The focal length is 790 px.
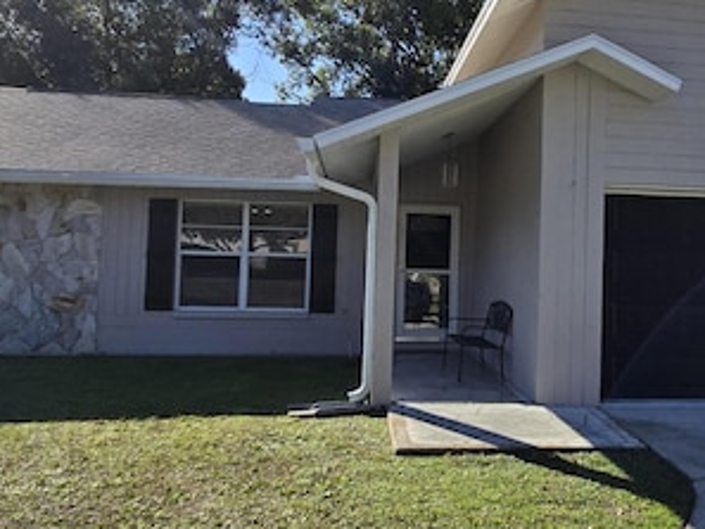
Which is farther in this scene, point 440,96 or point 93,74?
point 93,74

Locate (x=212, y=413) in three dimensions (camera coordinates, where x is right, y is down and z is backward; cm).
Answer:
(-120, 131, -743)

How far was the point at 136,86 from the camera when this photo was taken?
27.2 metres

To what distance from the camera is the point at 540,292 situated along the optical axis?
7.29 metres

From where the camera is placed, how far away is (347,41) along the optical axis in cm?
2488

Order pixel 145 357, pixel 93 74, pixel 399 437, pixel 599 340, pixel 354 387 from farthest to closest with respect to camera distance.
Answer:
pixel 93 74
pixel 145 357
pixel 354 387
pixel 599 340
pixel 399 437

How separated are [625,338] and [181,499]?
4.63m

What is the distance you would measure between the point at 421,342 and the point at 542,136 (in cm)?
517

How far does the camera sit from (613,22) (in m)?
7.62

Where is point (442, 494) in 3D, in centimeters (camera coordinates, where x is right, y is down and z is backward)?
(57, 139, -486)

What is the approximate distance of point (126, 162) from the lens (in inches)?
445

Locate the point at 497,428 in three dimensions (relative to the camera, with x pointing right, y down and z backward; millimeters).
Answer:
(1206, 1338, -6478)

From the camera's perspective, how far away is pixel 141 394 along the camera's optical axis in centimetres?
844

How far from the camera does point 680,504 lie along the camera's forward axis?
4.62 m

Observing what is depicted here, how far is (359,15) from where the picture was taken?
81.2ft

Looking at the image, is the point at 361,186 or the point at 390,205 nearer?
the point at 390,205

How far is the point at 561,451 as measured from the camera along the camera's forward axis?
577 cm

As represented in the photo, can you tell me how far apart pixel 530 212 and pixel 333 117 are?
6.80m

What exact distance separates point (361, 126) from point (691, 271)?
3.69 metres

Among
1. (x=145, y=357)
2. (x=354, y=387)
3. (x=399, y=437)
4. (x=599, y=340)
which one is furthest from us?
(x=145, y=357)

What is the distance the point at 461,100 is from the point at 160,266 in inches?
232

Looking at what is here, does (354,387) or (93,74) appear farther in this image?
(93,74)

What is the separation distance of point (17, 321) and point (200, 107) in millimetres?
4784
